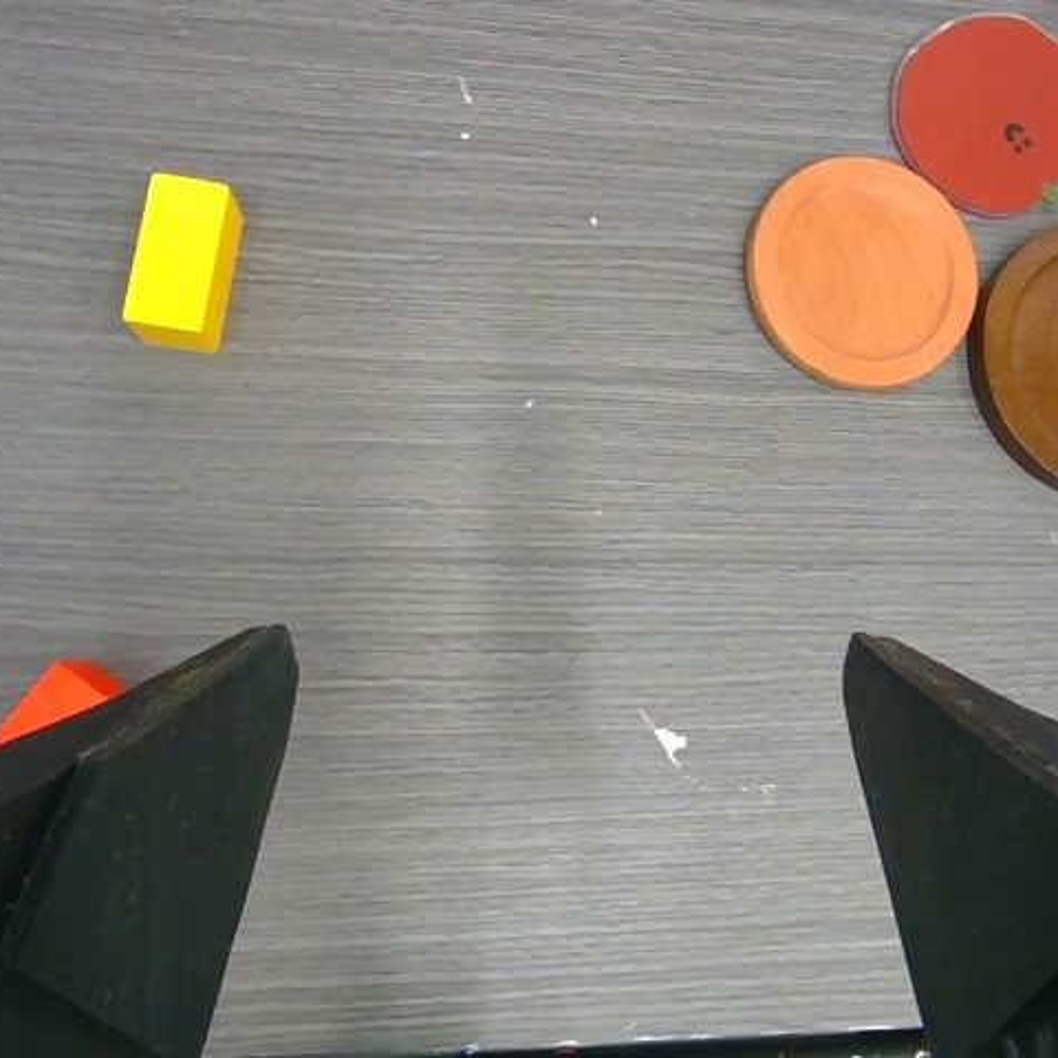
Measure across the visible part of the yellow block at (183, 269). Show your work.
Real size ≈ 5.4 cm
Edges: (168, 346), (201, 180)
Size in the image = √((201 - 168)² + (346 - 180)²) = 169 px
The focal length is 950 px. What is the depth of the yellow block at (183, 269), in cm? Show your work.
Depth = focal length × real size / size in the image = 950 × 5.4 / 169 = 30.4 cm
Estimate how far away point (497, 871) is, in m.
0.318
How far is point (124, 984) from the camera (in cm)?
9.4
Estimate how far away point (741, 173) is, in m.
0.359
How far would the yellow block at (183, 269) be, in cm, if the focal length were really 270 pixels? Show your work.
Depth = focal length × real size / size in the image = 270 × 5.4 / 169 = 8.6 cm
